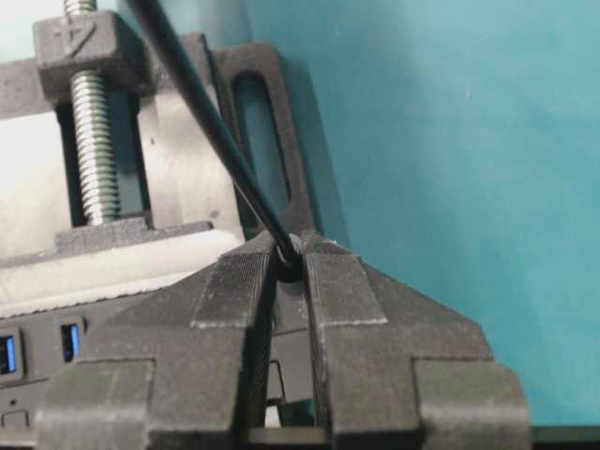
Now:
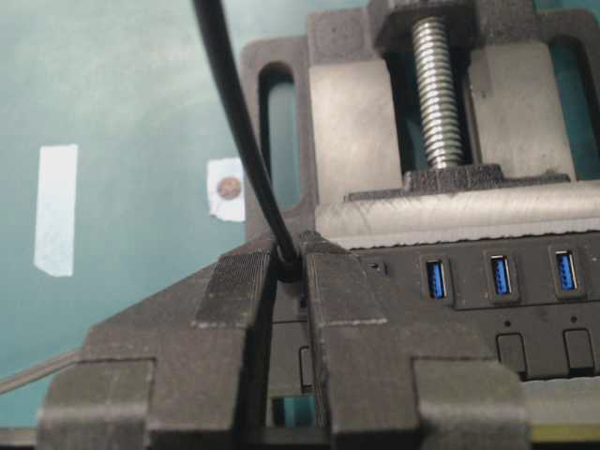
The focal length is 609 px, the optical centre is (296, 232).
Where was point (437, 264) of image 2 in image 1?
[74, 327]
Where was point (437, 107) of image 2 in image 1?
[93, 162]
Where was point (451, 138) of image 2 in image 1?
[106, 192]
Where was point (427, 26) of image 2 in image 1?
[84, 79]
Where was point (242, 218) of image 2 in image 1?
out of view
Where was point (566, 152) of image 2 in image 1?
[231, 193]
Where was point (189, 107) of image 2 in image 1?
out of view
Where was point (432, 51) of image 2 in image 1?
[89, 104]
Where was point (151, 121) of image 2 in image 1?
out of view
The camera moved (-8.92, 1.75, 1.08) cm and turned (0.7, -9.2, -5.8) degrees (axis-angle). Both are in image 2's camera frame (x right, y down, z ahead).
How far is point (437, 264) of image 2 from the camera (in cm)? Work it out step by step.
Same point in image 1: (74, 327)
Lens distortion: small
Corrected for the turn = (74, 327) rotated by (-0.7, 9.2, 5.8) degrees = (171, 313)
Shift in x = 171 - 437 = -266 px
Pixels from centre = 171 - 296 = -125 px
Depth = (focal length * move right - pixels from centre * move ahead) / shift = (609 * (-8.92) - (-125) * 1.08) / (-266) = (-5432.28 - (-135)) / (-266) = -5297.28 / (-266) = 19.9 cm
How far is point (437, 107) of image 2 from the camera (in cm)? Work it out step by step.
Same point in image 1: (93, 162)
Lens distortion: small
Corrected for the turn = (93, 162) rotated by (-0.7, 9.2, 5.8) degrees = (204, 158)
Shift in x = 204 - 437 = -233 px
Pixels from centre = 204 - 296 = -92 px
Depth = (focal length * move right - pixels from centre * move ahead) / shift = (609 * (-8.92) - (-92) * 1.08) / (-233) = (-5432.28 - (-99.36)) / (-233) = -5332.92 / (-233) = 22.9 cm
